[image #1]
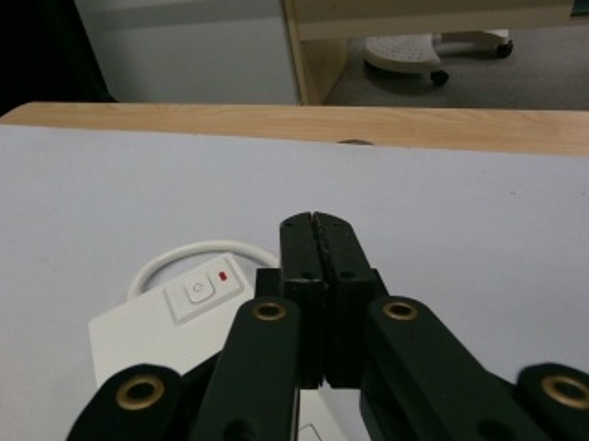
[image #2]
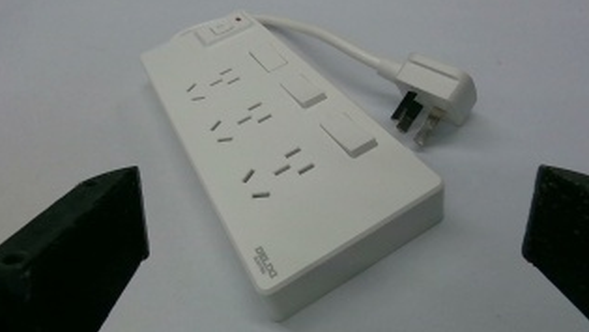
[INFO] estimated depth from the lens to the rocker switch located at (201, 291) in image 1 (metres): 0.205
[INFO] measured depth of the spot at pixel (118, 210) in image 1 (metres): 0.314
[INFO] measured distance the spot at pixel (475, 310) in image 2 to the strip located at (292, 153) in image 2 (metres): 0.099
